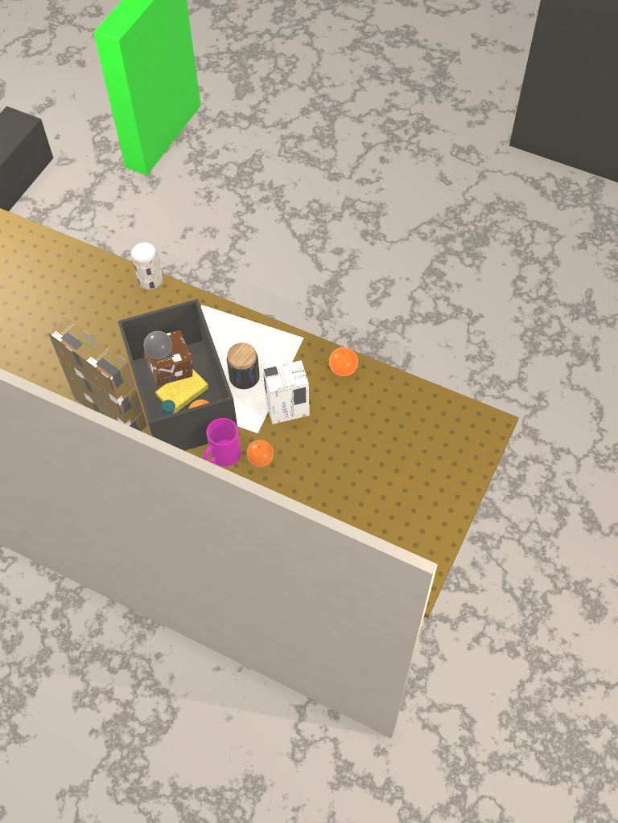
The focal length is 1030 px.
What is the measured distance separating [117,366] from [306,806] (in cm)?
125.1

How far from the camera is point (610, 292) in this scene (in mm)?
3449

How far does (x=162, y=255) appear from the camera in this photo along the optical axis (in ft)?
11.653

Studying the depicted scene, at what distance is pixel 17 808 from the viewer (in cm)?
264.3

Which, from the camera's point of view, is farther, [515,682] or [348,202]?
[348,202]

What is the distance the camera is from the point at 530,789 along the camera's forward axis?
2.652 metres

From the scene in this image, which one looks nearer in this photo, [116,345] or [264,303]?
[116,345]

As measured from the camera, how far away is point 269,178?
12.224 feet

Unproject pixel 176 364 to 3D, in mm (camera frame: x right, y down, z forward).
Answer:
(-319, -113, 2468)

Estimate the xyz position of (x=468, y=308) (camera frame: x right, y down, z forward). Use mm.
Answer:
(533, -345, 3424)

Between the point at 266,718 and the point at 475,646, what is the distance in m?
0.609

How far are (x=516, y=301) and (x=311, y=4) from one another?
165.8 cm

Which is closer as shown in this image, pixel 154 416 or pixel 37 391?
pixel 37 391

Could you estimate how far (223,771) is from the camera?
8.801 feet

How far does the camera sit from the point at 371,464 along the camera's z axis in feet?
8.033

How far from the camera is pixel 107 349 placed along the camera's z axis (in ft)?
7.476

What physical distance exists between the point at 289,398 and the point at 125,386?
385mm
